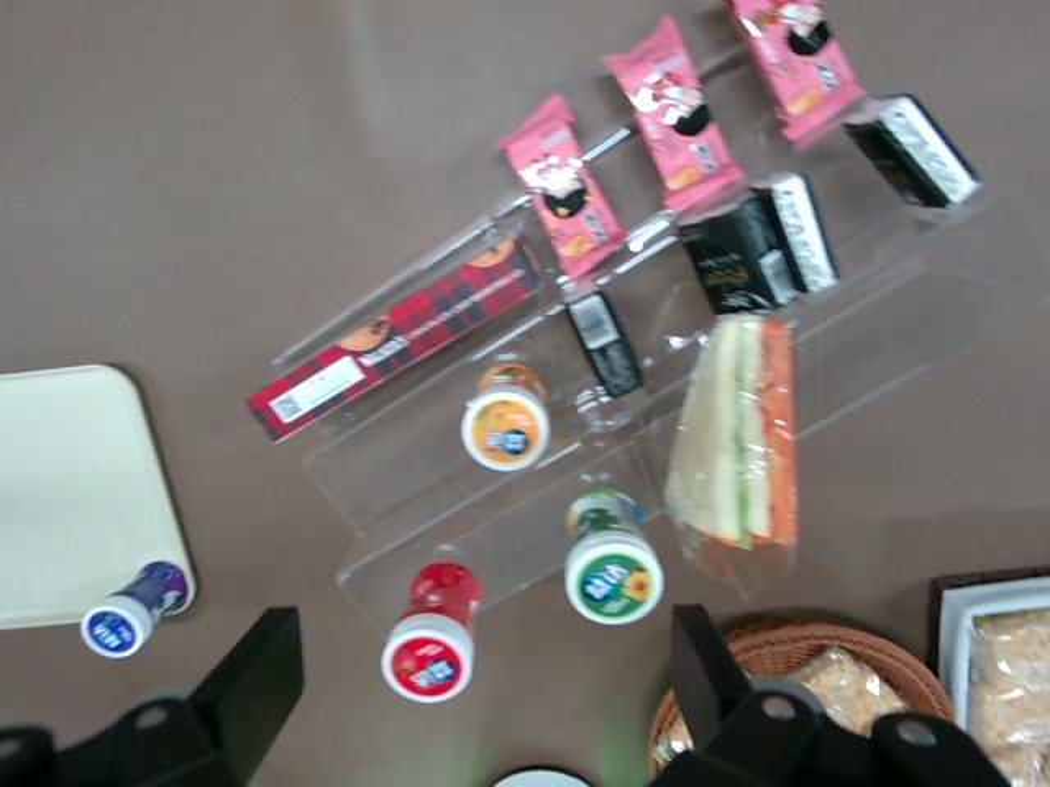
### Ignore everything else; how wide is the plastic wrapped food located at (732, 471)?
2.6 inches.

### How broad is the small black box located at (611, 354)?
1.1 inches.

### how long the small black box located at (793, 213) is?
3.0 inches.

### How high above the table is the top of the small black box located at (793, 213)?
5.7 inches.

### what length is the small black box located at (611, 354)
2.8 inches.

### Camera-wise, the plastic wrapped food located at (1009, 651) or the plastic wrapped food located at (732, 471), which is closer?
The plastic wrapped food located at (732, 471).

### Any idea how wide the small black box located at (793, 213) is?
1.1 inches.

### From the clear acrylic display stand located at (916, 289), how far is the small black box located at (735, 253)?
9.6 inches.

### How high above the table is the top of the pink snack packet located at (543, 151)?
2.7 inches.

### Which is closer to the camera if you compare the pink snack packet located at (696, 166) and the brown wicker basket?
The pink snack packet.

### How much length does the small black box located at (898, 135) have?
3.4 inches.

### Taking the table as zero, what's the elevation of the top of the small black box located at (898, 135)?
5.5 inches.

